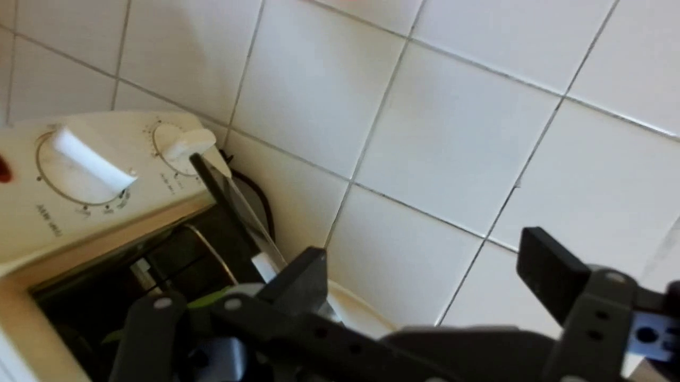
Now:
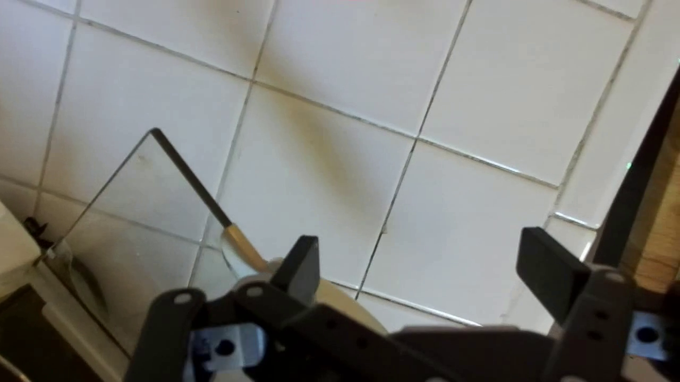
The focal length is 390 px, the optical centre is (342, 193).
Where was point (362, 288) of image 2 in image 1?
[488, 238]
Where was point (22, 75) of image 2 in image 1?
[224, 34]
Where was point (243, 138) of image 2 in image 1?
[394, 91]
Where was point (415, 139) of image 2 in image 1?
[562, 97]
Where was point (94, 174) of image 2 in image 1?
[270, 117]
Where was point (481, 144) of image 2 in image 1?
[634, 105]
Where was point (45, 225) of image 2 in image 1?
[232, 156]
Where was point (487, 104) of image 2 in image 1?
[649, 63]
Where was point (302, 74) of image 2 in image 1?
[455, 31]
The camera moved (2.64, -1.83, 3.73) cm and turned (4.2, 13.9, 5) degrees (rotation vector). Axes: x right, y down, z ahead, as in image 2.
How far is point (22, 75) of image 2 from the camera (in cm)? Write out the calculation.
Match in image 1: (224, 34)
Lens distortion: small
With the camera's turn undone = (224, 34) rotated by (-4.2, -13.9, -5) degrees = (101, 66)
Shift in x = 101 - 22 = 79 px
Pixels from centre = 101 - 342 = -241 px
Depth = (focal length · move right - pixels from centre · move ahead) / shift = (390 · 2.64 - (-241) · 3.73) / 79 = (1029.6 - (-898.93)) / 79 = 1928.53 / 79 = 24.4 cm
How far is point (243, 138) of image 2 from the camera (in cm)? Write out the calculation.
Match in image 1: (394, 91)
Lens distortion: small
With the camera's turn undone = (394, 91) rotated by (-4.2, -13.9, -5) degrees = (291, 121)
Shift in x = 291 - 243 = 48 px
Pixels from centre = 291 - 342 = -51 px
Depth = (focal length · move right - pixels from centre · move ahead) / shift = (390 · 2.64 - (-51) · 3.73) / 48 = (1029.6 - (-190.23)) / 48 = 1219.83 / 48 = 25.4 cm
